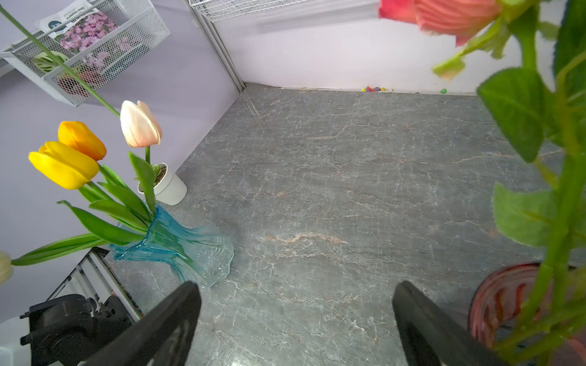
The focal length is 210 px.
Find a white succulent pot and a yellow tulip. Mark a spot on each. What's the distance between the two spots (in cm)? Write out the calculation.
White succulent pot: at (169, 188), depth ≈ 55.0 cm
Yellow tulip: at (76, 135), depth ≈ 20.9 cm
Gap in the image plane ≈ 13.0 cm
Depth gap = 55.0 - 20.9 = 34.1 cm
Distance = √(gap in the image plane² + depth gap²) = √(13.0² + 34.1²) = 36.5 cm
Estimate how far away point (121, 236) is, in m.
0.280
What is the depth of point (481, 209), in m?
0.339
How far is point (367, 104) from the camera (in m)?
0.563
